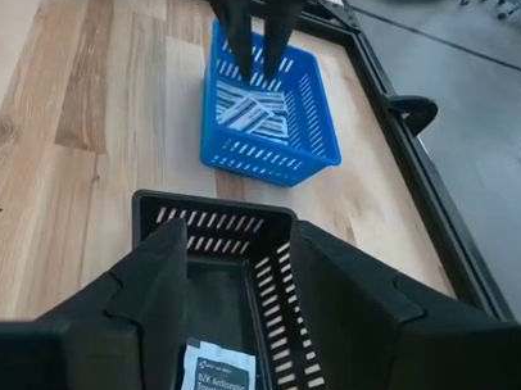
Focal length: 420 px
Query: What is the depth gap between the gripper fingertips and the black basket at 212,209, along the approach direction only?
a: 252 mm
b: 142 mm
Result: b
Query: How far laterally do the gripper fingers have to travel to be aligned with the black basket at 212,209? No need to be exact.
Result: left: 3 mm
